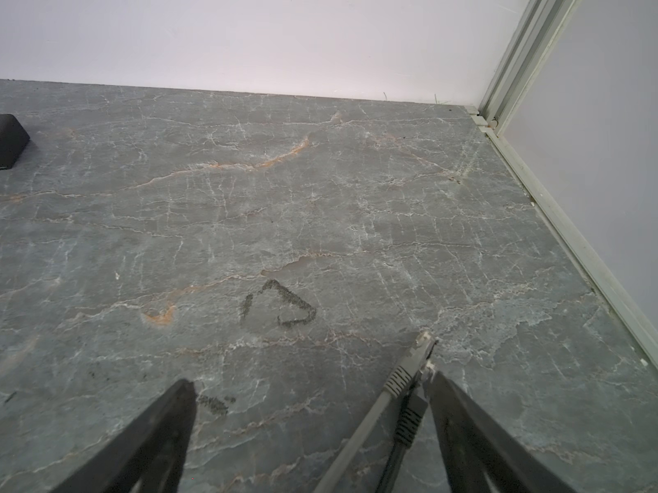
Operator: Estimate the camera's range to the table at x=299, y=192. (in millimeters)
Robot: 253 millimeters.
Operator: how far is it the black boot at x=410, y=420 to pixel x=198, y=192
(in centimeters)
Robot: About 22.5 centimeters, straight-line.
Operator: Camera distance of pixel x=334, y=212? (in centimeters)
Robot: About 24.2 centimeters.
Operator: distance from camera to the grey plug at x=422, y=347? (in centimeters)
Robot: 17.2 centimeters.
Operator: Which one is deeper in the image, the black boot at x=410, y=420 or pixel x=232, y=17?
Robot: I'd go with pixel x=232, y=17.
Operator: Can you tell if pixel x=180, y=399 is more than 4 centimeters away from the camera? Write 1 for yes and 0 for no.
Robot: 1
